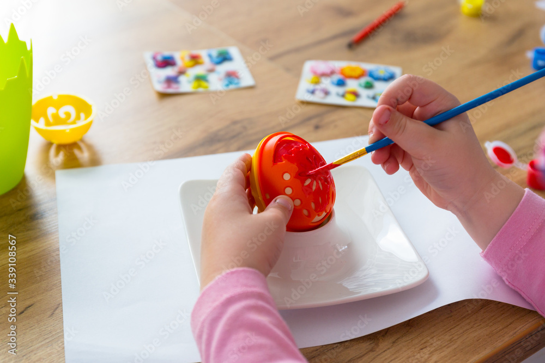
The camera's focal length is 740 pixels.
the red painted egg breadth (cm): 4.9
